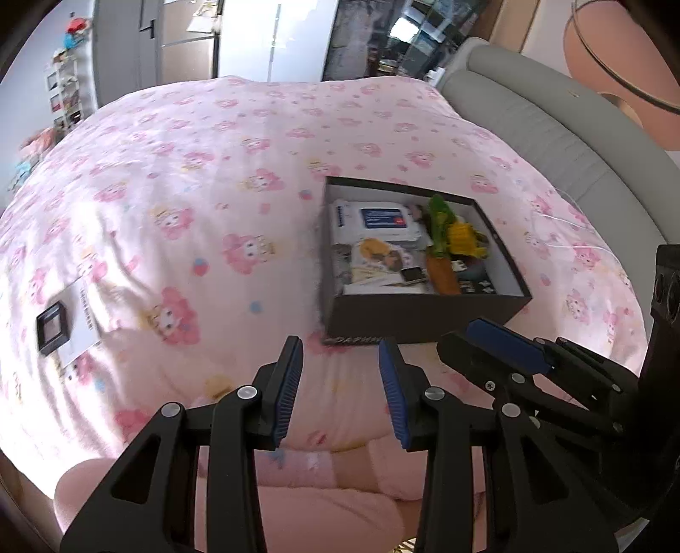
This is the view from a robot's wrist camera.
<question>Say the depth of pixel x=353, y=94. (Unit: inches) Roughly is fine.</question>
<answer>36 in.</answer>
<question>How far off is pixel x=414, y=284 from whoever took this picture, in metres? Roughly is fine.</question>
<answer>Roughly 0.36 m from the viewpoint.</answer>
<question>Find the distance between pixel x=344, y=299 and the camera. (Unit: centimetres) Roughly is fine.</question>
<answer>Around 27 cm.</answer>
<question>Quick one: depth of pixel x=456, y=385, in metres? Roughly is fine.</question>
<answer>Pixel x=456, y=385 sits about 0.32 m away.</answer>
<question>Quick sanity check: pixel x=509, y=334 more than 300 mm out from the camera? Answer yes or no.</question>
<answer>no</answer>
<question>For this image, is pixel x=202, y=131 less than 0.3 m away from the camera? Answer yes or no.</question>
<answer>no</answer>
